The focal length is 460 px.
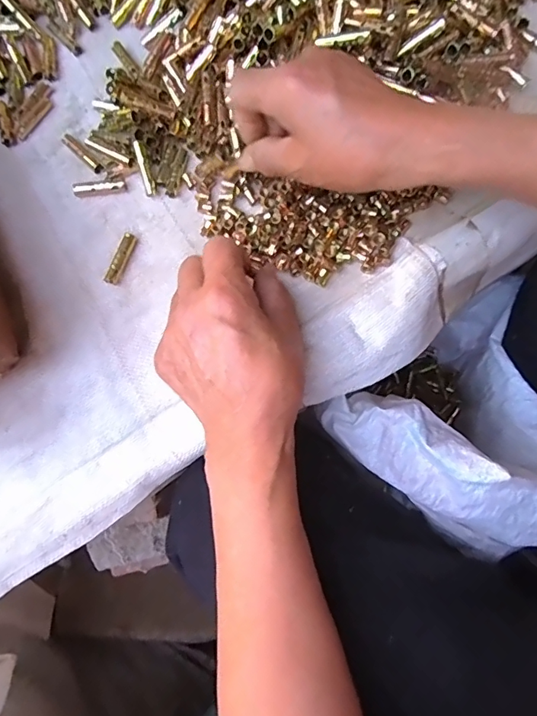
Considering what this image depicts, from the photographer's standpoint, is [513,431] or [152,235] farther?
[513,431]

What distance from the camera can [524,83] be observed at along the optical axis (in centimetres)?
34.2

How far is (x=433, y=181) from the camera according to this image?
0.850 feet

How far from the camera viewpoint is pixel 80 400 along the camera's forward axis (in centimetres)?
31.4

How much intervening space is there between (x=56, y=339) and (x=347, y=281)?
21.1 cm

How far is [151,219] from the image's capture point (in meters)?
0.351

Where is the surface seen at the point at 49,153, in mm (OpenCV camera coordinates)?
(-176, -164, 369)

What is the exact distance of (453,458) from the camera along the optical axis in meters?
0.341

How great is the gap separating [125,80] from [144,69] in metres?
0.026

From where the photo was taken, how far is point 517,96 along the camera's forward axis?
347 mm

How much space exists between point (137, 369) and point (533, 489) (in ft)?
1.020

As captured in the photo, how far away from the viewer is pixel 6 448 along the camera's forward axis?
31.6 centimetres

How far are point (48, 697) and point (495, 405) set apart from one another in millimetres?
558

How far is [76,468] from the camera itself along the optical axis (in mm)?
302

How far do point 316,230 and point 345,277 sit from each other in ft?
0.126

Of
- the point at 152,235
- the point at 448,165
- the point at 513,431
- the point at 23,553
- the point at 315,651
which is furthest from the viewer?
the point at 513,431

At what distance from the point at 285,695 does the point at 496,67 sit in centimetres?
42.1

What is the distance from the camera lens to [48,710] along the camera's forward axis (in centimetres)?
47.1

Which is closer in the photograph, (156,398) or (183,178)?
(156,398)

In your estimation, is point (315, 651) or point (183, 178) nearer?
point (315, 651)

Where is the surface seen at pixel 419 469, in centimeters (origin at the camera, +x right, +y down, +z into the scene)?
(11.8, 8.7, 35.9)

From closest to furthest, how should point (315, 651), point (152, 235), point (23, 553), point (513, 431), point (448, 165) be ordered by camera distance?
point (315, 651), point (448, 165), point (23, 553), point (152, 235), point (513, 431)

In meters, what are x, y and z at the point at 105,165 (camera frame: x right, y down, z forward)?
(-0.125, -0.148, 0.353)
